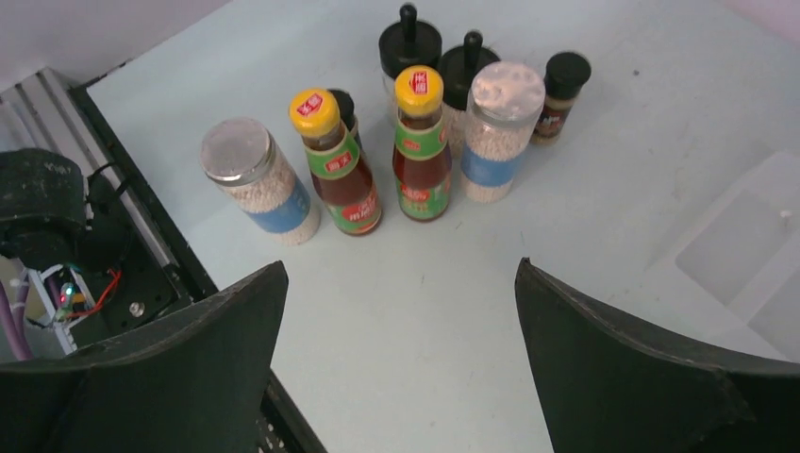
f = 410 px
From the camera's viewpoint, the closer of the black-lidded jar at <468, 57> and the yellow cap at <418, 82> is the yellow cap.
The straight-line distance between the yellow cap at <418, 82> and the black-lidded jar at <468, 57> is 11.1 cm.
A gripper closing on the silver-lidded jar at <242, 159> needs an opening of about 5.4 cm.
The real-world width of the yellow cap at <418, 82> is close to 3.1 cm.
